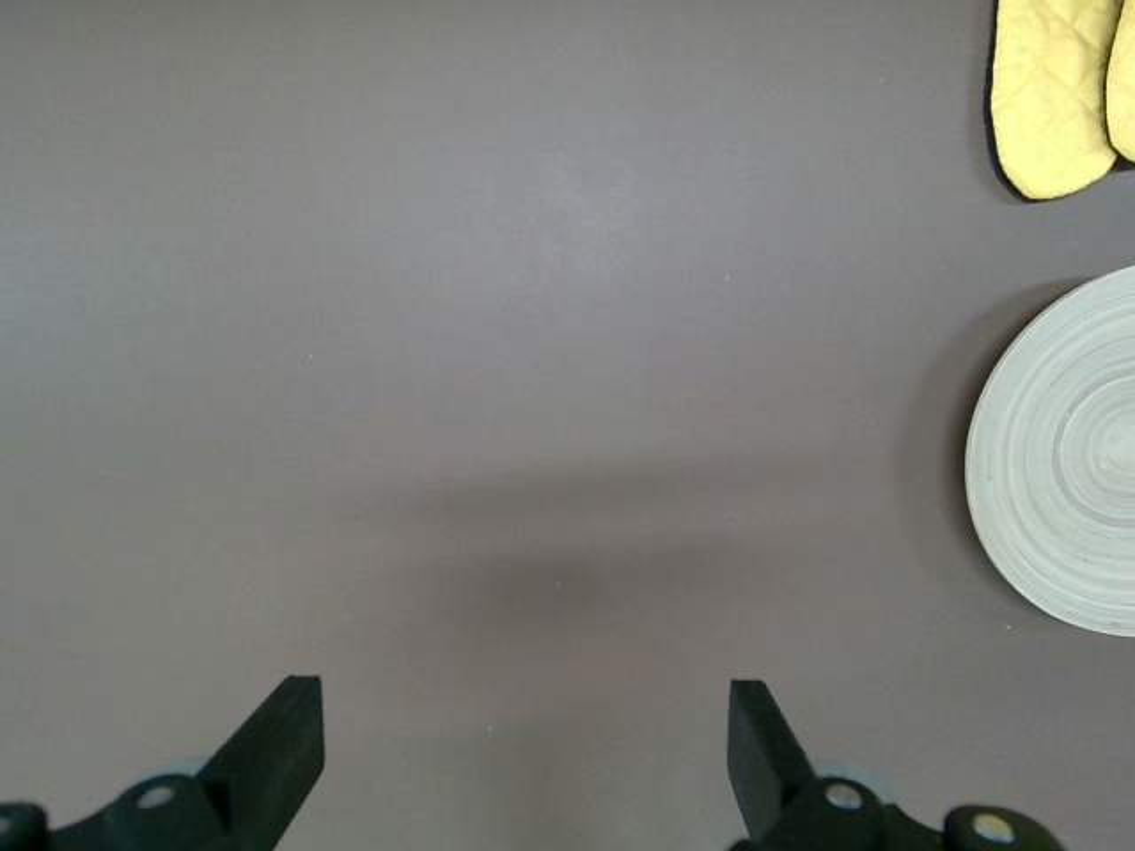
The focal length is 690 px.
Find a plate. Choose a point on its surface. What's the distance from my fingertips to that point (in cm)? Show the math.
Where the fingertips would meet: at (529, 692), depth ≈ 16.4 cm
Plate: at (1050, 447), depth ≈ 54.7 cm
Forward = object depth - fingertip depth = 54.7 - 16.4 = 38.3 cm
Right of the fingertips ≈ 39.4 cm
Down from the fingertips ≈ -5.1 cm
Distance = √(forward² + right² + down²) = √(38.3² + 39.4² + (-5.1)²) = 55.2 cm
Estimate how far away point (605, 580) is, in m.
0.588
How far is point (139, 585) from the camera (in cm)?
59.8
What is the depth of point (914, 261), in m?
0.541
